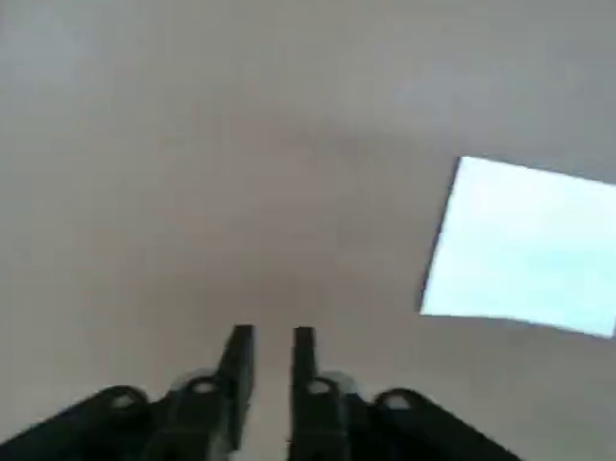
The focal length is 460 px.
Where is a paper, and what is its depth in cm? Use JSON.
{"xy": [540, 247], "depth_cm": 60.5}
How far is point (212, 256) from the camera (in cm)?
52.5
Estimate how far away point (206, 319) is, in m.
0.541
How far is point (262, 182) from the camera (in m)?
0.517
